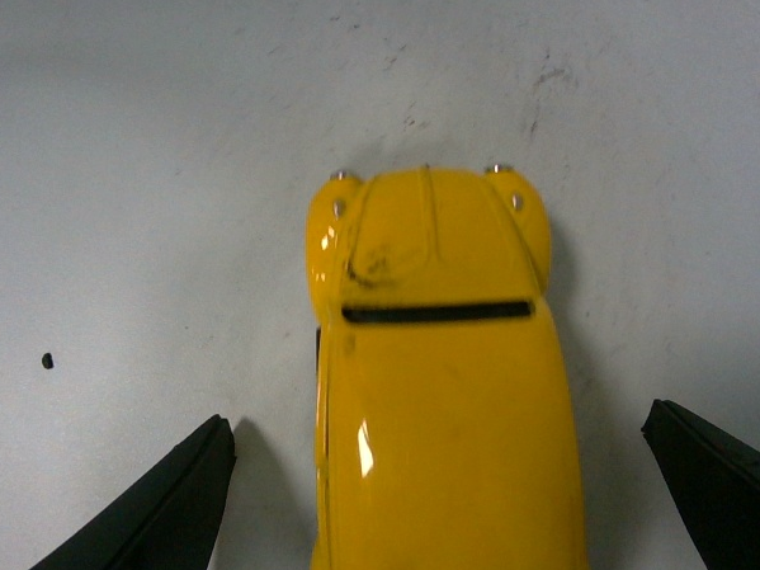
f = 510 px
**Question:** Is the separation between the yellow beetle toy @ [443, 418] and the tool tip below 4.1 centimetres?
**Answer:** yep

